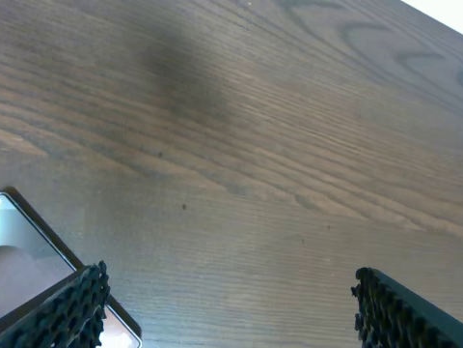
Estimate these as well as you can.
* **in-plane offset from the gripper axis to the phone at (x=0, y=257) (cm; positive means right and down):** [-17.4, 8.2]
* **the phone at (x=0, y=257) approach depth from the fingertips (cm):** 10.5
